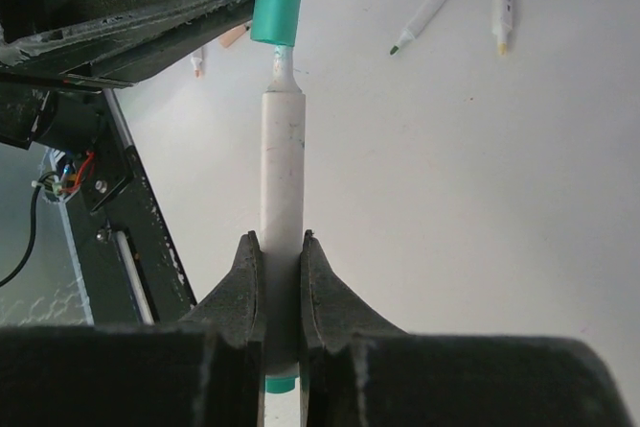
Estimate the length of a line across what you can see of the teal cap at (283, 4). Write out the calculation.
Actual size ~ 1.2 cm
Edges: (256, 1), (299, 7)
Apparent size = sqrt((299 - 256)**2 + (7 - 1)**2) = 43 px
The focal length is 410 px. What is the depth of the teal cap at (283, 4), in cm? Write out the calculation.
Depth = focal length * actual size / apparent size = 410 * 1.2 / 43 = 11.4 cm
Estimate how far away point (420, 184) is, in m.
0.29
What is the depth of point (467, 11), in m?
0.31
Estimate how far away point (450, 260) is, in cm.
27.2
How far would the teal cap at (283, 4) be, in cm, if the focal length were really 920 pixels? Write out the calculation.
Depth = focal length * actual size / apparent size = 920 * 1.2 / 43 = 25.7 cm
